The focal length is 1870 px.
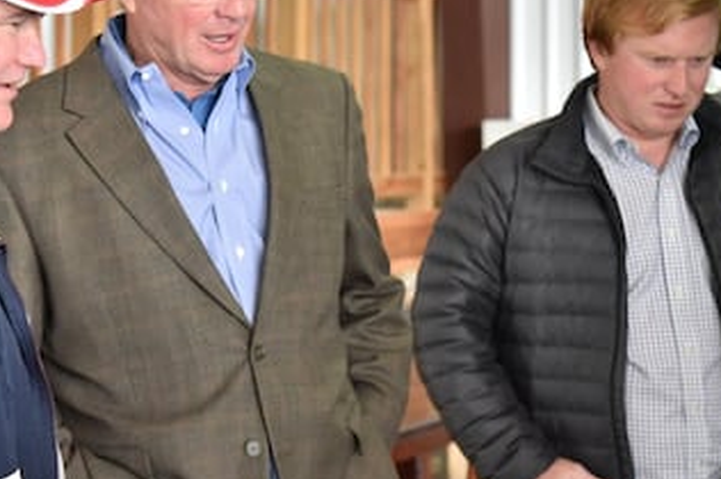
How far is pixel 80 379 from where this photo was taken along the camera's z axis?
7.52ft

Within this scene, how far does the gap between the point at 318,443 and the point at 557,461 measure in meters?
0.41

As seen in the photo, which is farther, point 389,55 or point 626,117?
point 389,55

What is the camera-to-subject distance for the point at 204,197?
7.70 ft

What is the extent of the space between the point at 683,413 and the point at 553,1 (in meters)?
5.82

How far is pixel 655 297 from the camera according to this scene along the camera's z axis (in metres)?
2.56

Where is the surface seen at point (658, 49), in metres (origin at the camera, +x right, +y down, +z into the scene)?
(0.40, -0.26, 2.52)

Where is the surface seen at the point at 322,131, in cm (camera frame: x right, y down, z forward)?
(-5, -14, 245)

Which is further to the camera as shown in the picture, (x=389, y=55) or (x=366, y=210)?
(x=389, y=55)

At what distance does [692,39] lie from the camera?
2.53 m

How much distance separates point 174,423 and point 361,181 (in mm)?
444

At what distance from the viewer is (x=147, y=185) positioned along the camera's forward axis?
2.30 meters

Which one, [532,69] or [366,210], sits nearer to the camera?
[366,210]

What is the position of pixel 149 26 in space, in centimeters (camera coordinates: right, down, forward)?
(-26, -27, 232)

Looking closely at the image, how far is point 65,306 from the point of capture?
227cm

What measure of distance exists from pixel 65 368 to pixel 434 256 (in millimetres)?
601

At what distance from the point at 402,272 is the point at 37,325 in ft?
16.1

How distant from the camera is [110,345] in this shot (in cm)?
227

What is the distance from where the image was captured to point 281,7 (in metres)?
7.54

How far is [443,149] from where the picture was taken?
8.46 m

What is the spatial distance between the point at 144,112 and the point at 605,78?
0.67m
